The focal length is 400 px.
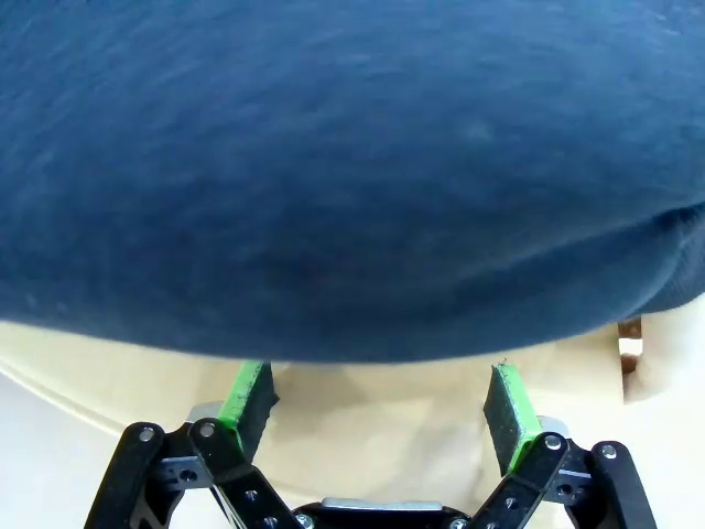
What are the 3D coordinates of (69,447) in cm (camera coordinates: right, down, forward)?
(-20.2, 12.6, 21.4)

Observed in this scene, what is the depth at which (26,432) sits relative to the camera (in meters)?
0.21

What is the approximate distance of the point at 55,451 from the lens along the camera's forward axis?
8.28 inches

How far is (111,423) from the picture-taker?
0.745 feet

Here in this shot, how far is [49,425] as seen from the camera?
0.22 m

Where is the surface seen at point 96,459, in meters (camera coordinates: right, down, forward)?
(-0.176, 0.129, 0.213)

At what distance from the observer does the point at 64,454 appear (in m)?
0.21

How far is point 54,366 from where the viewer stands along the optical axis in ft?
0.81

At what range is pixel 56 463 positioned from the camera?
8.09 inches

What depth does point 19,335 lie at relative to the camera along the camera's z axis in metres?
0.26

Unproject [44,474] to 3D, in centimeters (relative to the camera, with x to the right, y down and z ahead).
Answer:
(-22.4, 14.8, 19.9)

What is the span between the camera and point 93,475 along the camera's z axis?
8.10 inches
